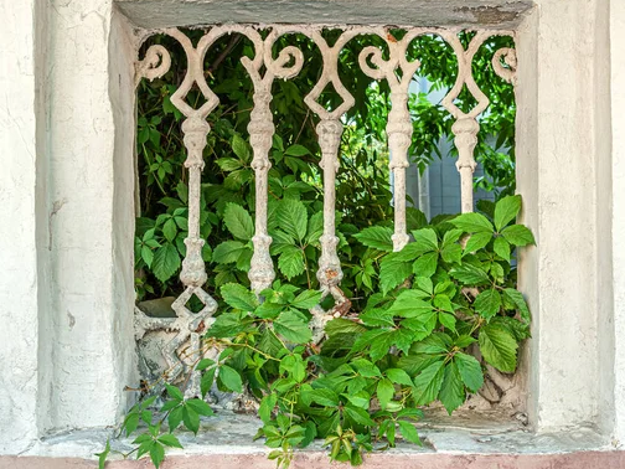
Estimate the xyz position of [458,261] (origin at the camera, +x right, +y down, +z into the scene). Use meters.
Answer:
(0.46, 0.08, 2.58)

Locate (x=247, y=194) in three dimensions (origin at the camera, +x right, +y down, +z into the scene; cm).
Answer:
(-25, -16, 317)

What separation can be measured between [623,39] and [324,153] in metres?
1.01

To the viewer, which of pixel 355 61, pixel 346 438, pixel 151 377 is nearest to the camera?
pixel 346 438

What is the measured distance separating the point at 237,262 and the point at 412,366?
727 mm

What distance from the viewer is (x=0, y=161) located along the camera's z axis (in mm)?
2442

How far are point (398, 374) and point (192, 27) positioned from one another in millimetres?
1390

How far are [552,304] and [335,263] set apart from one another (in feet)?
2.39

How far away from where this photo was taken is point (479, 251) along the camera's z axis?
2.73 metres

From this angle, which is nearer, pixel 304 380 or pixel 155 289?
pixel 304 380

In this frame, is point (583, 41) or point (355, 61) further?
point (355, 61)

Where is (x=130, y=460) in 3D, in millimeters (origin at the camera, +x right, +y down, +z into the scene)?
(-540, 673, 2448)

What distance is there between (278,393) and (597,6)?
5.11ft

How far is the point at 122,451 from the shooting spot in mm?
2476

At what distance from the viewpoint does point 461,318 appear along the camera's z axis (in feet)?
8.97

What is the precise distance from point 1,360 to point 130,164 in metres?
0.77

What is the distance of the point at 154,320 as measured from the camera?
9.30 ft

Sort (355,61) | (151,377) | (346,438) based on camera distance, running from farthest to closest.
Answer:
(355,61), (151,377), (346,438)

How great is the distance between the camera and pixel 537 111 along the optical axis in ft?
8.49

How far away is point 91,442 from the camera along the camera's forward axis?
8.16ft

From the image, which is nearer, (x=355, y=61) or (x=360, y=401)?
(x=360, y=401)

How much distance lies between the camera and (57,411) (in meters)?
2.61

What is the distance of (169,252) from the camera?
289 centimetres
